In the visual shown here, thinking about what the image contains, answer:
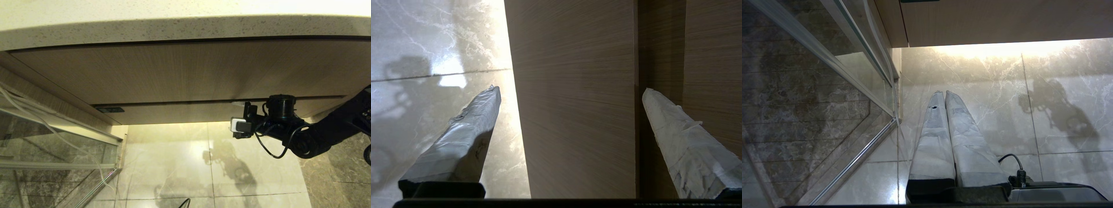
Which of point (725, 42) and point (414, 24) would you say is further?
point (414, 24)

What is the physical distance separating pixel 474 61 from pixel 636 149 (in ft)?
1.587

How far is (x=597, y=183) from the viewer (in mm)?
179

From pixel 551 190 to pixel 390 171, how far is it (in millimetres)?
415

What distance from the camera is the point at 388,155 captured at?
17.06 inches

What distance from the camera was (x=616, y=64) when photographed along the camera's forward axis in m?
0.141

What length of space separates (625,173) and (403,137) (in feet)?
1.684

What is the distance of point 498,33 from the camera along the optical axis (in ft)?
1.742

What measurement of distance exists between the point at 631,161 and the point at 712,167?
8.4 centimetres

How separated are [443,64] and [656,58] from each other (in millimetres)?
498

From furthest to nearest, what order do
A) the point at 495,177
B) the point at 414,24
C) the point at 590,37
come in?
the point at 495,177, the point at 414,24, the point at 590,37

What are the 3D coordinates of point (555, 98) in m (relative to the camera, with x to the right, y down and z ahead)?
(-0.001, -0.007, 0.215)

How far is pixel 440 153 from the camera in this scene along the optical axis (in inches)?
2.88

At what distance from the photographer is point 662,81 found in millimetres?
124

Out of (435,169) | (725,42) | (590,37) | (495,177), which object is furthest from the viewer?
(495,177)

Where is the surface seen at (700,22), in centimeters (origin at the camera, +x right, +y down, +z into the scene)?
(7.3, -4.2, 9.4)

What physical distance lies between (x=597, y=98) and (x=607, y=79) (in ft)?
0.063

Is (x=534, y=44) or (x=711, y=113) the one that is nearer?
(x=711, y=113)

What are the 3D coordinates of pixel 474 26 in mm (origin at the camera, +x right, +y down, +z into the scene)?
(-218, -209, 497)

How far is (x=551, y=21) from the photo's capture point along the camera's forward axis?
0.194 metres

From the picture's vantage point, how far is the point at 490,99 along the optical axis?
0.364 ft

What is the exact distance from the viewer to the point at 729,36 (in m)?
0.086

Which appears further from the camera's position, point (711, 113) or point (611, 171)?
point (611, 171)
